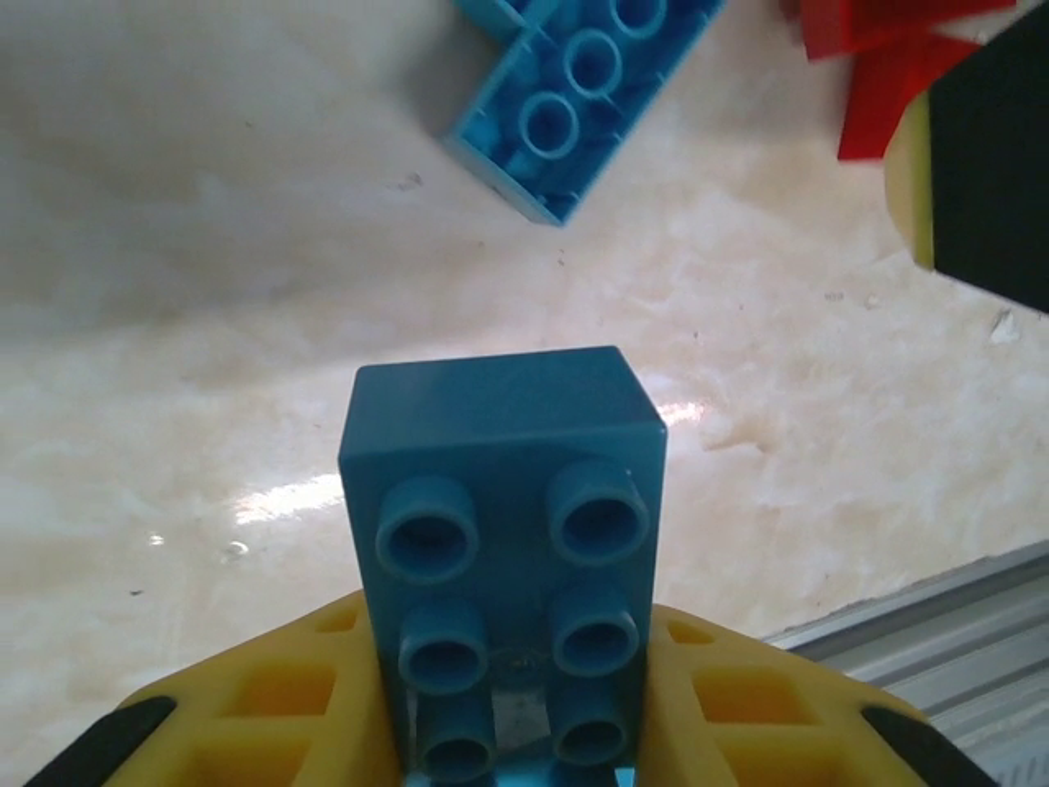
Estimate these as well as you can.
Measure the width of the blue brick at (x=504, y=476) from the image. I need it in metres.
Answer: 0.031
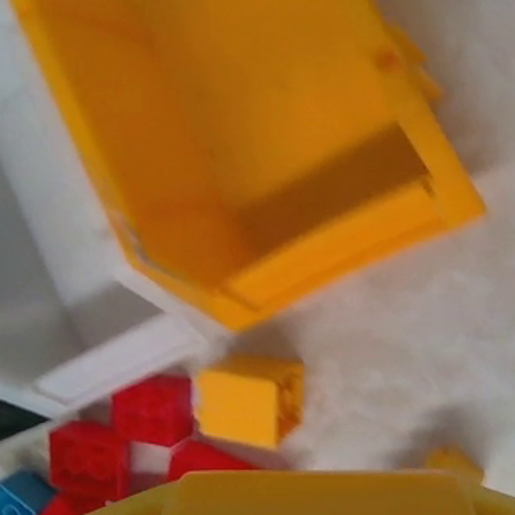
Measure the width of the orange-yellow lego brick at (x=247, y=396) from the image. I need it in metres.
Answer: 0.050
